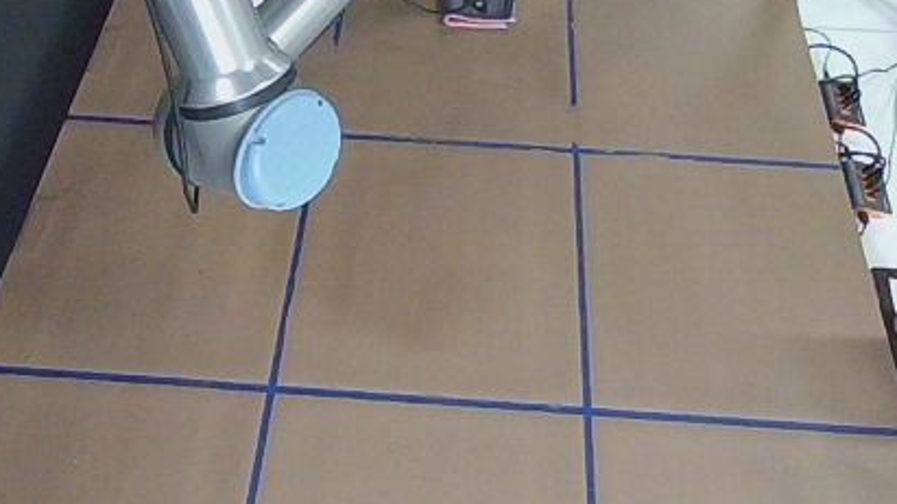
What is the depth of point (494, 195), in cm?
118.8
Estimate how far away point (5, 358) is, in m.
1.04
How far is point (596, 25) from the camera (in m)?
1.39
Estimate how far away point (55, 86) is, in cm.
142.8
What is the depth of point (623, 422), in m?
1.00
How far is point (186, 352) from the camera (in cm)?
105.0
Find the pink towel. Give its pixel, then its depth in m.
(455, 20), 1.378 m
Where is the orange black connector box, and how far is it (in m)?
(841, 97), 1.381 m
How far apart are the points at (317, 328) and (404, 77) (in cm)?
45.0
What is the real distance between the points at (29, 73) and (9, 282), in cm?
39.7
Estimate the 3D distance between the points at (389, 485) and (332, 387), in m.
0.14
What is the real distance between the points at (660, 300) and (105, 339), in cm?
74.0
